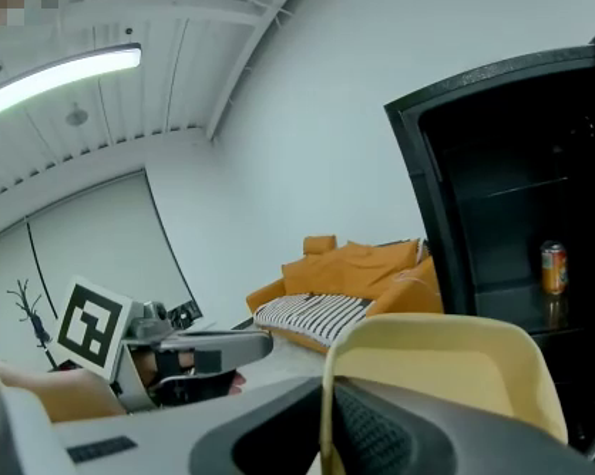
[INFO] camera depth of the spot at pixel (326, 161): 1.59 m.
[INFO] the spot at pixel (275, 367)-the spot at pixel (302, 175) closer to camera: The spot at pixel (275, 367).
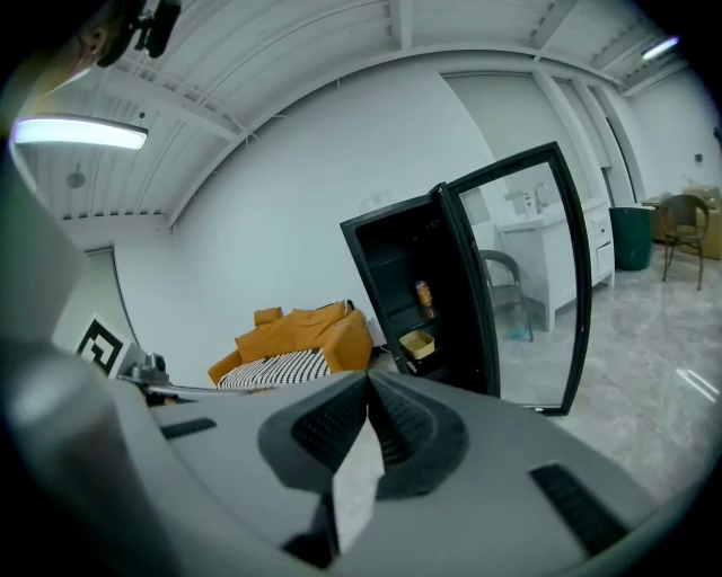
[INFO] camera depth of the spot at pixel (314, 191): 1.39 m.
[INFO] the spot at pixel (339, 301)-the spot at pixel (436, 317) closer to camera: The spot at pixel (436, 317).
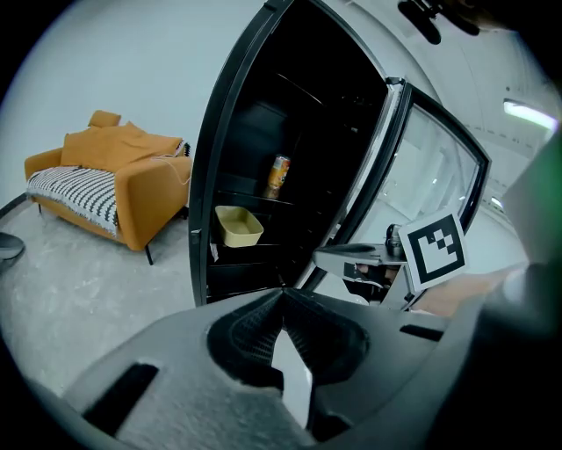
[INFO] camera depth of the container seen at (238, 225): 0.41 m.
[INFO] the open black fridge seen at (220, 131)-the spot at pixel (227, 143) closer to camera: The open black fridge seen at (220, 131).
